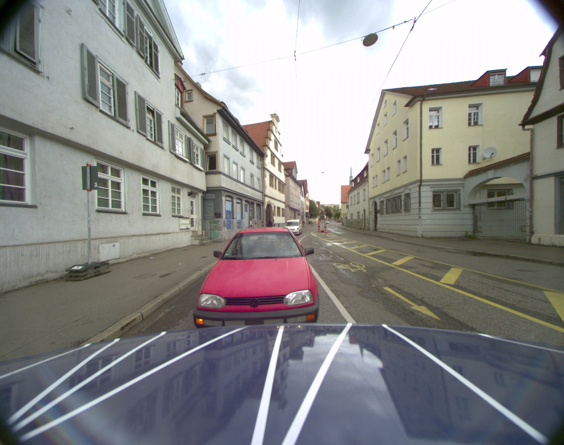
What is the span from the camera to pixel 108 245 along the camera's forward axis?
6.39m

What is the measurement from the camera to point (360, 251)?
10.4 meters

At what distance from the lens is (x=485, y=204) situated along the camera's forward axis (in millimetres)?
14904

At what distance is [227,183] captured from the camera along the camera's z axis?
15.0 m

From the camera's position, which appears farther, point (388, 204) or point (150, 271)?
point (388, 204)

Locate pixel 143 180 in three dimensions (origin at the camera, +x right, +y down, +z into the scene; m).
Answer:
(-5.84, -1.84, 8.25)

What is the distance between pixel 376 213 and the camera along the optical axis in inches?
1024

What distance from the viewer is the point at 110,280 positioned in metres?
5.43

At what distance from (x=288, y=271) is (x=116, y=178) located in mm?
7661

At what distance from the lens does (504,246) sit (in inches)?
423

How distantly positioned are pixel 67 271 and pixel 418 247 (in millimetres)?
15466

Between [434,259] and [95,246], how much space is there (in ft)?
40.2

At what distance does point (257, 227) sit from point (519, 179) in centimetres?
1959

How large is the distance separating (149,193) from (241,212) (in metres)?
9.45

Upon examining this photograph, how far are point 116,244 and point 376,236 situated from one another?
63.5 ft

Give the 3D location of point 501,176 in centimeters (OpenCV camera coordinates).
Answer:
(1356, -298, 1232)

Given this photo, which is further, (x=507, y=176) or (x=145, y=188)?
(x=507, y=176)

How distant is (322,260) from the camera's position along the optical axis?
822 centimetres

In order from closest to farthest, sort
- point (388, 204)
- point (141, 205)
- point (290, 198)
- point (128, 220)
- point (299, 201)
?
point (128, 220) → point (141, 205) → point (388, 204) → point (290, 198) → point (299, 201)

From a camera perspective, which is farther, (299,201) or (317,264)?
(299,201)

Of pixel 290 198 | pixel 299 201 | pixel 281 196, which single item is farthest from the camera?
pixel 299 201

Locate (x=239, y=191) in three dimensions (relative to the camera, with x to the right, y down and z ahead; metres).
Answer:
(-3.79, -2.90, 17.04)

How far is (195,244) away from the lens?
39.2 feet
